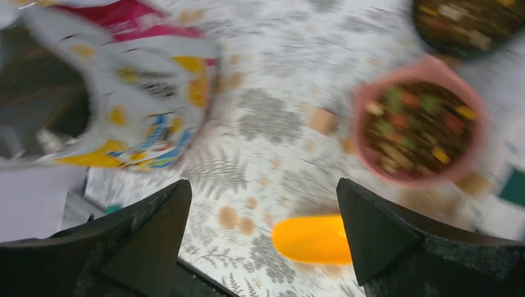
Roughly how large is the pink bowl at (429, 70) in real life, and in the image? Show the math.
Actual size: about 12.6 cm
Opposite edges: (395, 71), (443, 181)
Size in the image = sqrt((443 - 395)^2 + (181 - 71)^2) = 120 px
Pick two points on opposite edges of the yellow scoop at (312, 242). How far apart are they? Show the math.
Actual size: about 5.8 cm
Opposite edges: (312, 216), (312, 263)
Size in the image = 263 - 216 = 47 px
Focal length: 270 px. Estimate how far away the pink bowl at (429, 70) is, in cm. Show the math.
Depth = focal length * actual size / size in the image = 270 * 12.6 / 120 = 28.4 cm
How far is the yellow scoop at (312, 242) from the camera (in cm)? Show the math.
Depth = focal length * actual size / size in the image = 270 * 5.8 / 47 = 33.3 cm
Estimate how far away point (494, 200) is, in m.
0.280
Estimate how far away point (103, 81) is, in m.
0.294
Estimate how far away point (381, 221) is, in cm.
9.3
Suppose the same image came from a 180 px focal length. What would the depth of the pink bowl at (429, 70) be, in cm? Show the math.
Depth = focal length * actual size / size in the image = 180 * 12.6 / 120 = 18.9 cm
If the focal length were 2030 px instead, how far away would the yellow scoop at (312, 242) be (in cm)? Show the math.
Depth = focal length * actual size / size in the image = 2030 * 5.8 / 47 = 250.5 cm
